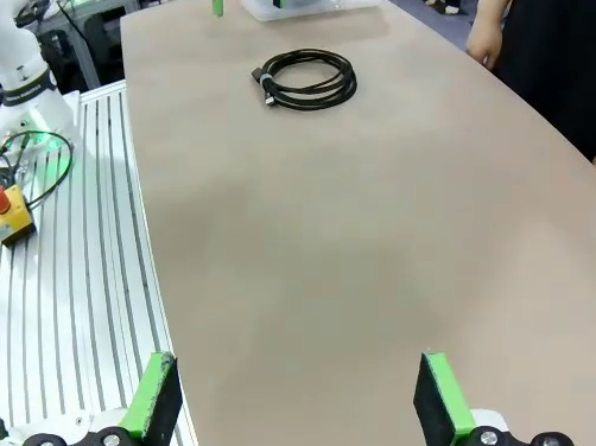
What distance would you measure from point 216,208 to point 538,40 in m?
0.579

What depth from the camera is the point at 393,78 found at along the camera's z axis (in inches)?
25.65

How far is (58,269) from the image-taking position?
61.4 cm

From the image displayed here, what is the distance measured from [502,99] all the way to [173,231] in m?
0.536

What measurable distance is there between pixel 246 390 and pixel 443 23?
322.8cm

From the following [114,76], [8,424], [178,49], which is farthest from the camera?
[114,76]

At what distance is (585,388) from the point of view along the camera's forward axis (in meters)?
0.318

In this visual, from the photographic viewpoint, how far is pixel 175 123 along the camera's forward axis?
593 millimetres

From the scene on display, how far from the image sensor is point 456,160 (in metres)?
0.520

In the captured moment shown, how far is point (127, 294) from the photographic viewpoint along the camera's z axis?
0.580 metres

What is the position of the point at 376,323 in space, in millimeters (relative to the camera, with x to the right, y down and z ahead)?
(72, 91, 378)

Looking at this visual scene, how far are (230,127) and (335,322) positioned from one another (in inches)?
12.74

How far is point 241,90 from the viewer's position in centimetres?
64.0

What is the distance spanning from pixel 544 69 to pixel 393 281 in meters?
0.490

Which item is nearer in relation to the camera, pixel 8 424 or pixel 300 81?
pixel 8 424

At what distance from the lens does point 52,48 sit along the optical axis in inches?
82.50

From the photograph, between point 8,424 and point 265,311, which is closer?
point 265,311

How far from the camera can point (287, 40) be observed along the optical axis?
2.469 ft

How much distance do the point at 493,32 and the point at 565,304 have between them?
1.822 ft

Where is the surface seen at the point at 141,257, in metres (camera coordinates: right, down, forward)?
(-0.237, 0.051, 0.619)

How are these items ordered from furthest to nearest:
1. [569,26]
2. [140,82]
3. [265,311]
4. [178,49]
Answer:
[178,49]
[140,82]
[569,26]
[265,311]

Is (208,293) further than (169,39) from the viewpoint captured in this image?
No

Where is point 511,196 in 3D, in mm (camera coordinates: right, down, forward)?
(259, -35, 477)
